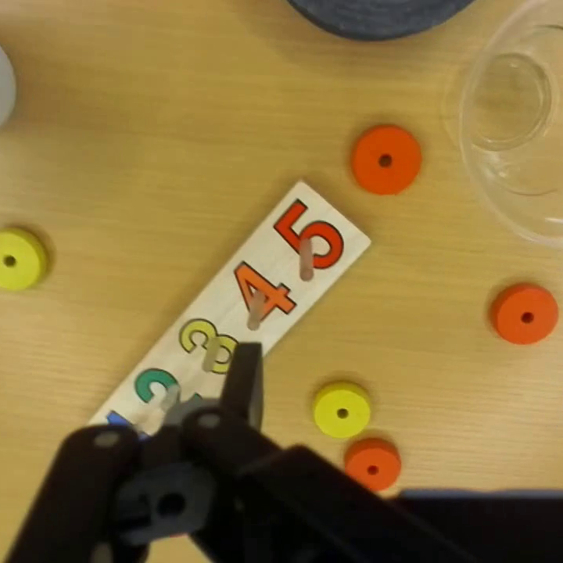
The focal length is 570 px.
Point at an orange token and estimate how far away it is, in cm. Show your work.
Pixel: (375, 461)
Endpoints: (350, 445), (397, 477)
Span in pixels = √((397 − 350)² + (477 − 445)²) = 57 px
Real span ≈ 3.8 cm
Depth = focal length × real span ÷ span in pixels = 570 × 3.8 ÷ 57 = 38.0 cm
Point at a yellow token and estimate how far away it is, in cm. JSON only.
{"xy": [341, 410], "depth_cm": 36.5}
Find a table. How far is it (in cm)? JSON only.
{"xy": [144, 157], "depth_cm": 31.9}
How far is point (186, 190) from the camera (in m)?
0.33
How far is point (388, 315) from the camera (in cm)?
34.8
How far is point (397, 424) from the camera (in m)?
0.37
